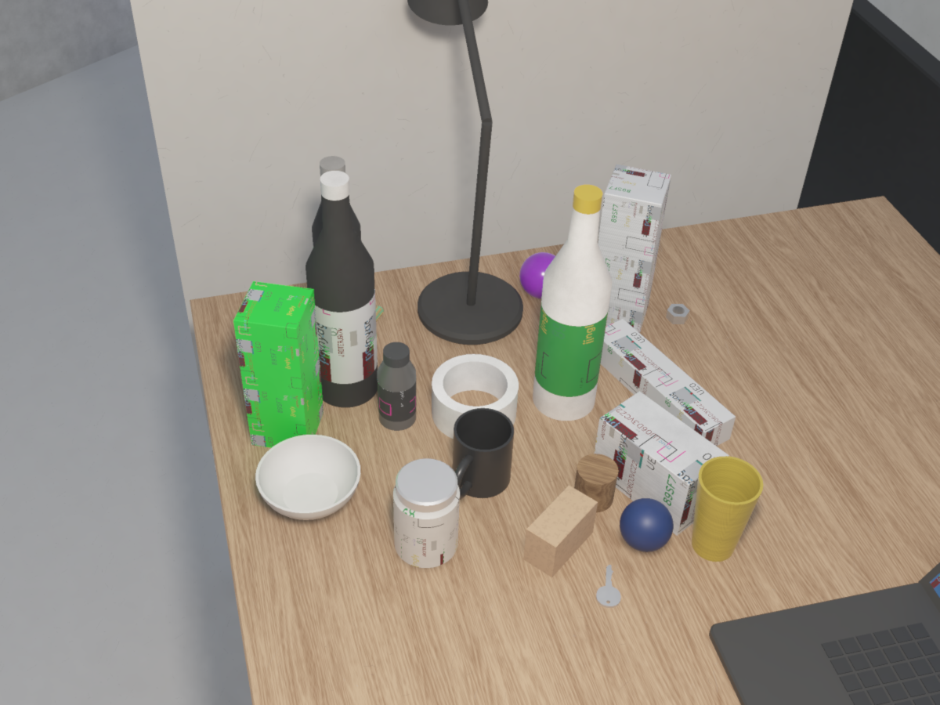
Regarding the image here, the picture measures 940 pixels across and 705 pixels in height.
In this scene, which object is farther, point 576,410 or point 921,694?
point 576,410

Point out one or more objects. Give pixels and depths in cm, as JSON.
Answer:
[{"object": "jar", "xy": [426, 513], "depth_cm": 112.9}, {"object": "bowl", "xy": [308, 476], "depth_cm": 127.3}]

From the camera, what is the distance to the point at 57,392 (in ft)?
8.696

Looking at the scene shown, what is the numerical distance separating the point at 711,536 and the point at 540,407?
0.277 meters

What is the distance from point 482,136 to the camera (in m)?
1.247

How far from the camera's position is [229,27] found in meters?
1.497

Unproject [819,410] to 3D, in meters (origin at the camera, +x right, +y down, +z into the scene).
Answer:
(0.425, 0.070, 1.381)

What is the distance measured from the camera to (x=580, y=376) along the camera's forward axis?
1.308m

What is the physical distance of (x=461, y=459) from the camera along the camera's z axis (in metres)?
1.233

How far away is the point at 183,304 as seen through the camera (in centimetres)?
289.6

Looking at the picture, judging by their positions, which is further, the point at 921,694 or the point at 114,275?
the point at 114,275

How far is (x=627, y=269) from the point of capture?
1408 millimetres

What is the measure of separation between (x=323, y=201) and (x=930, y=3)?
2.395m

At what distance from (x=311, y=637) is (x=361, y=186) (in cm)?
79.9

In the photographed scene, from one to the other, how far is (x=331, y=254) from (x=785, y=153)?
99.3cm

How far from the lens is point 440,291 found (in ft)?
4.919

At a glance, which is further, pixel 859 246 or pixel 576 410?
pixel 859 246

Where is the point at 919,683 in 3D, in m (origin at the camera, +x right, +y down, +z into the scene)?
(0.432, 0.318, 1.091)
